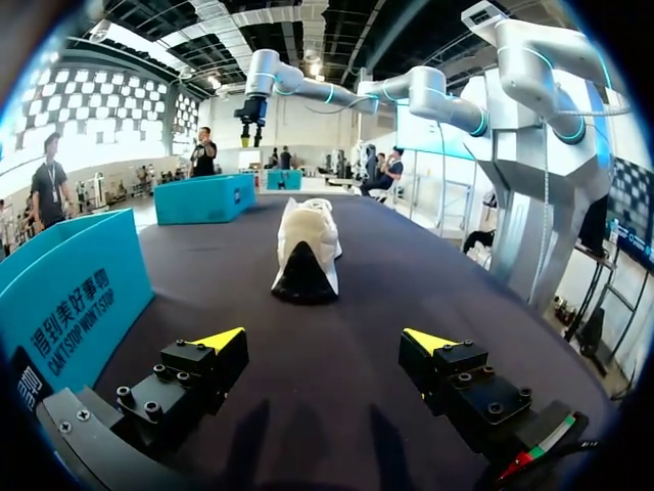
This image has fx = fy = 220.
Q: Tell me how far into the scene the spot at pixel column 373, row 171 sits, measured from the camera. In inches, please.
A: 155.0 in
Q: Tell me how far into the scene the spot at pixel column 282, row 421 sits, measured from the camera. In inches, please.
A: 5.0 in
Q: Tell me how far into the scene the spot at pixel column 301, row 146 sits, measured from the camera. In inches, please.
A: 249.5 in
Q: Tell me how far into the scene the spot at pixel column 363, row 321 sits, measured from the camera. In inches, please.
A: 9.9 in
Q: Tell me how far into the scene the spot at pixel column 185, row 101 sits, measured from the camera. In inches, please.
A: 192.4 in
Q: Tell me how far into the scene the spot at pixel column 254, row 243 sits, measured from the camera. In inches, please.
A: 18.7 in
